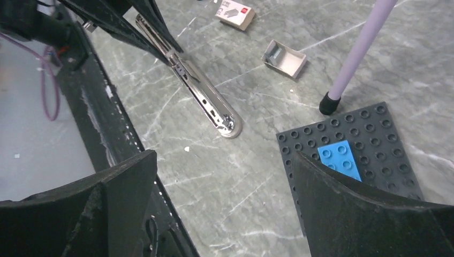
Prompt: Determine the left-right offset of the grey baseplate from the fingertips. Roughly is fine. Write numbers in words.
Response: fifteen centimetres right

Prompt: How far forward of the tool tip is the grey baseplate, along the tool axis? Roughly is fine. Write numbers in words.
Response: nine centimetres

